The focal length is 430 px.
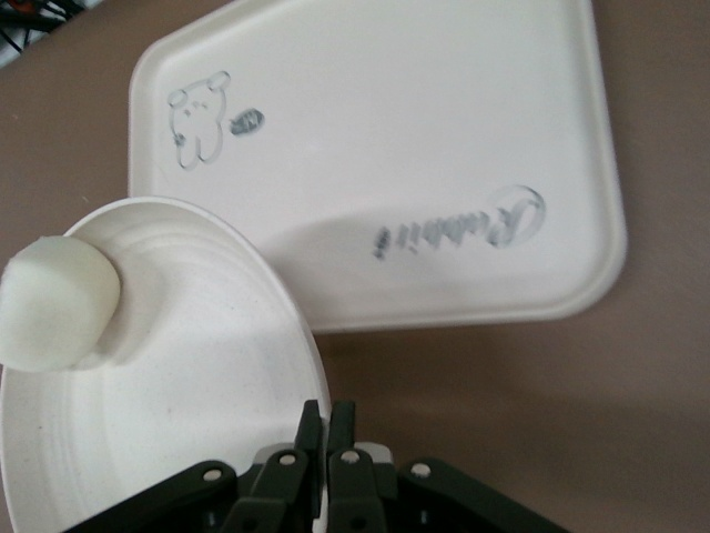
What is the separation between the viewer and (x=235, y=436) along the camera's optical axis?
18.9 centimetres

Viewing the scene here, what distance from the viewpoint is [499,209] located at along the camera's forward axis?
0.207m

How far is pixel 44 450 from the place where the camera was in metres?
0.211

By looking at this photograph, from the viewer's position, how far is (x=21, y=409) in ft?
0.681

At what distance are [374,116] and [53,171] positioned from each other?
0.319 meters

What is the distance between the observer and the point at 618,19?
19.5 centimetres

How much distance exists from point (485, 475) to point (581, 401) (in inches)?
2.25

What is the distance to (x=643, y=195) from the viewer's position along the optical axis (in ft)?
0.607

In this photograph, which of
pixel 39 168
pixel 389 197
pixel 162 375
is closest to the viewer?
pixel 162 375

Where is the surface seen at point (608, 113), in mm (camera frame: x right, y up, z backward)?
(114, 70, -193)

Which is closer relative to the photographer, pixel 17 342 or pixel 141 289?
pixel 17 342

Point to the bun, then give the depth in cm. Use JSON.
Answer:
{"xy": [56, 302], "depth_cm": 18.5}

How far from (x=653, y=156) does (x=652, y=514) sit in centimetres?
15.0

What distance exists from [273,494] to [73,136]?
39.8cm

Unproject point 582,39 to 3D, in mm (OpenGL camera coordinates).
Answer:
(104, 105, -196)

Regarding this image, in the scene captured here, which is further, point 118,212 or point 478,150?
point 478,150

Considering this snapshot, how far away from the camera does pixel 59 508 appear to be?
0.206 metres

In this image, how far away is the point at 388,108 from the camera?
0.237 meters
